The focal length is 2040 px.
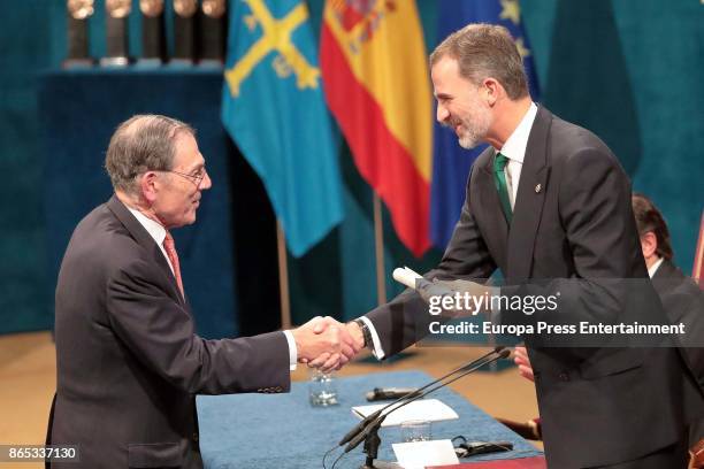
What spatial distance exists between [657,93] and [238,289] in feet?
11.5

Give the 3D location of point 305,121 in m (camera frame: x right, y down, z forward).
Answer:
(-0.32, -0.77, 13.80)

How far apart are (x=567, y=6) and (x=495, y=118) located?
867 cm

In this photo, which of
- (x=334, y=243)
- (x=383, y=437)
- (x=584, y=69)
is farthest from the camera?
(x=334, y=243)

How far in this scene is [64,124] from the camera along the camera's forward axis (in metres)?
14.2

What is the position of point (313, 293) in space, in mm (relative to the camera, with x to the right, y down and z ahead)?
(-317, 487, 16750)

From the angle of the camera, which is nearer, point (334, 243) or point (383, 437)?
point (383, 437)

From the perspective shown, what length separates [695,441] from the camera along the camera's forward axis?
7.02 meters

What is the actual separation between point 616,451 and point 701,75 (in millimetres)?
8090

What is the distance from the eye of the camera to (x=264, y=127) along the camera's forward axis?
1377cm

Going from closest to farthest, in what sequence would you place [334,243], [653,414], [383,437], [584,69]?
1. [653,414]
2. [383,437]
3. [584,69]
4. [334,243]

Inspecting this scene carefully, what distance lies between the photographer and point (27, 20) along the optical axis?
55.7 ft

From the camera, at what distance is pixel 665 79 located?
12953 mm

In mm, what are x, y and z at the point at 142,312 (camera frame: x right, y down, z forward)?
(-522, 193, 5062)

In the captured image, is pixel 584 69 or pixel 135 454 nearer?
pixel 135 454

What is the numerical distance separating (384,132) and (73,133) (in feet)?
7.33

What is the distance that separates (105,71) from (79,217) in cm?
104

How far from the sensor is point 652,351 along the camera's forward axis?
16.0ft

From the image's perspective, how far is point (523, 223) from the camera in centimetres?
495

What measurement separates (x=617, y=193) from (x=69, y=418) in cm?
156

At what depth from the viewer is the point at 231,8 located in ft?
47.5

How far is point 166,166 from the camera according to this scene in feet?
17.9

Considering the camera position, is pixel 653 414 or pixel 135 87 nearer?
pixel 653 414
